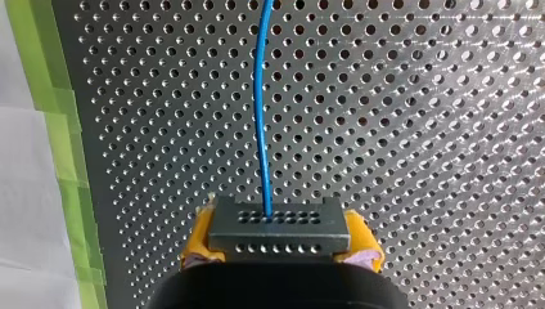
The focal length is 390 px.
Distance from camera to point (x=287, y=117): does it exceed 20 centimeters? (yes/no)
Yes
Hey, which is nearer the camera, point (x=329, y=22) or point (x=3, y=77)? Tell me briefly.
Closer: point (x=329, y=22)
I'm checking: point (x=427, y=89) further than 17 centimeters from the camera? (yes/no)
Yes
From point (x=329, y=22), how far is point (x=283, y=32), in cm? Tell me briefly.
They're about 4.1 centimeters apart.
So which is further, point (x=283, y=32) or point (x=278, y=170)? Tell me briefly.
It's point (x=278, y=170).
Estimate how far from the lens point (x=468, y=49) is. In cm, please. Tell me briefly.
The depth is 31.9 centimeters.
